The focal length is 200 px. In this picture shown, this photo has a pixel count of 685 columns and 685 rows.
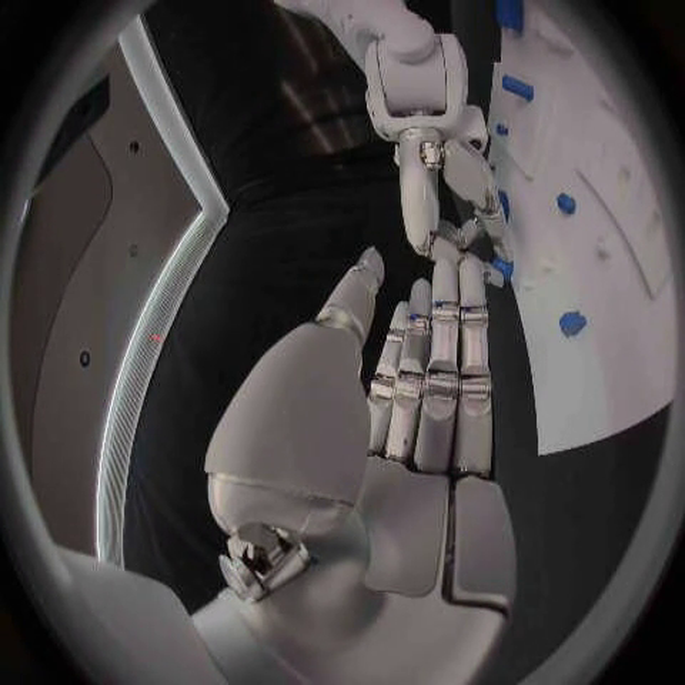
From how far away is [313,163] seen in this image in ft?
3.900

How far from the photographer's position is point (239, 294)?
105.2 cm

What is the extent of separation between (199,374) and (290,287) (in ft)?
2.159

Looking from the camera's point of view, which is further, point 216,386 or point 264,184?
point 264,184

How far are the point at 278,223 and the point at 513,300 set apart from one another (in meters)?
1.380

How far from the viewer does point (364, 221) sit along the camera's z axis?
1037 millimetres

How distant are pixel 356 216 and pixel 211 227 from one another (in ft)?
3.946

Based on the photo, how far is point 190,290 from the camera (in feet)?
3.987

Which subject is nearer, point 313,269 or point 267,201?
point 313,269

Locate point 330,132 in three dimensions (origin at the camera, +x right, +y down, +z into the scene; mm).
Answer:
(-108, -1117, 1004)

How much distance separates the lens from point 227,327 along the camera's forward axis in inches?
38.59

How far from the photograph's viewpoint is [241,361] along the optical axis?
0.882 metres

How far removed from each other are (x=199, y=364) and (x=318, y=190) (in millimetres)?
1238

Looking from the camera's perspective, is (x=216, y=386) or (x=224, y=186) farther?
(x=224, y=186)

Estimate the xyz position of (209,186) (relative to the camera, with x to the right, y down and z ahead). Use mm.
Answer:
(-1067, -978, 1104)

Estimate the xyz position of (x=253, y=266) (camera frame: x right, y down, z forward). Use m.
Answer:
(-0.586, -0.390, 1.116)

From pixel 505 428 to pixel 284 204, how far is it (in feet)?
5.249

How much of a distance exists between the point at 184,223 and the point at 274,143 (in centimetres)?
80.9

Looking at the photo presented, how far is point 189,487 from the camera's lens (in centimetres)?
69.1

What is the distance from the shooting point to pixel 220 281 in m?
1.143

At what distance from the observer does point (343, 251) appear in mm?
987
